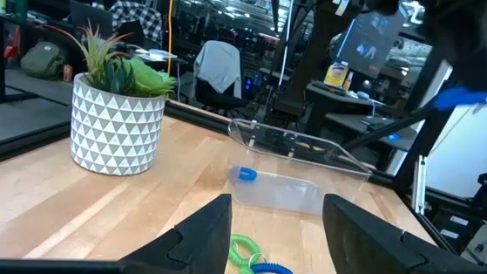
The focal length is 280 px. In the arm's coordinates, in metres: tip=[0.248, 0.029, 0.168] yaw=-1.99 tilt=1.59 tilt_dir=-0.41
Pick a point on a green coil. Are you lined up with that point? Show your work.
Green coil: pixel (239, 239)
Where the gripper would land if it went straight down: below the image
Error right in the image: about 0.032 m
Error up in the image: about 0.217 m
Image right, in the arm's axes = (cos(yaw), sin(yaw)) = (cos(-1.99), sin(-1.99)) = (-0.407, -0.913)
Image up, in the arm's axes = (-sin(yaw), cos(yaw)) = (0.913, -0.407)
Move = error right * image right + error up * image up = 0.032 * (-0.407, -0.913) + 0.217 * (0.913, -0.407) = (0.185, -0.118) m
Target = tip + move = (0.248, 0.029) + (0.185, -0.118) = (0.433, -0.089) m
Distance to move = sqrt(0.185^2 + (-0.118)^2) = 0.219 m
Lined up (within 0.02 m)? 0.219 >= 0.02, so no
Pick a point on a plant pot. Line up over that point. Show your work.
Plant pot: pixel (115, 119)
Where the gripper would land if it went straight down: below the image
Error right in the image: about -0.178 m
Error up in the image: about 0.291 m
Image right, in the arm's axes = (cos(yaw), sin(yaw)) = (cos(-1.99), sin(-1.99)) = (-0.407, -0.913)
Image up, in the arm's axes = (-sin(yaw), cos(yaw)) = (0.913, -0.407)
Move = error right * image right + error up * image up = -0.178 * (-0.407, -0.913) + 0.291 * (0.913, -0.407) = (0.338, 0.044) m
Target = tip + move = (0.248, 0.029) + (0.338, 0.044) = (0.586, 0.073) m
Distance to move = sqrt(0.338^2 + 0.044^2) = 0.341 m
Lined up to begin with (within 0.02 m)? 0.341 >= 0.02, so no
